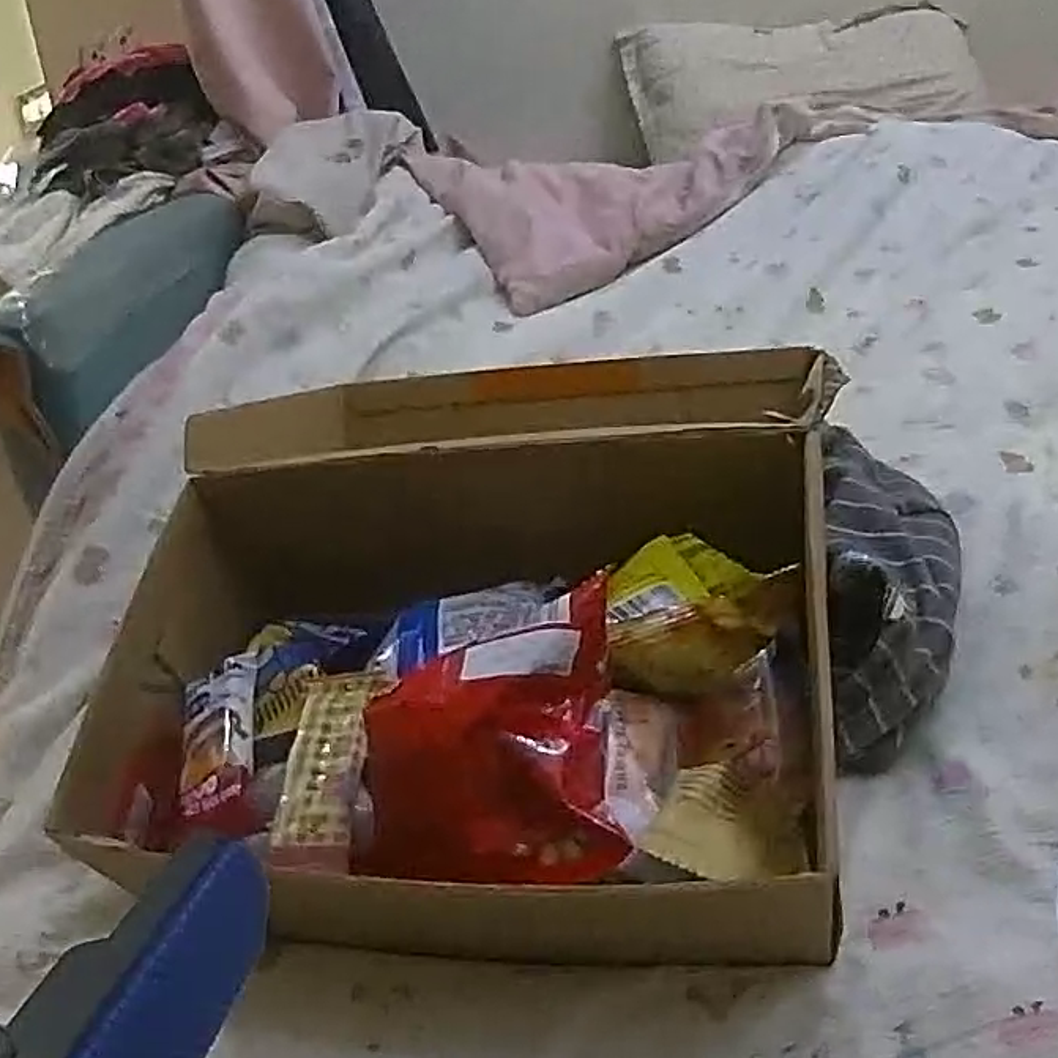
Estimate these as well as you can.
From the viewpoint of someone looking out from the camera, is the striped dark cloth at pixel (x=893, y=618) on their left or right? right
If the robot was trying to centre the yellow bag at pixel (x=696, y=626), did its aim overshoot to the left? yes
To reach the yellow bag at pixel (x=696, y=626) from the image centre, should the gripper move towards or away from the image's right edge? towards
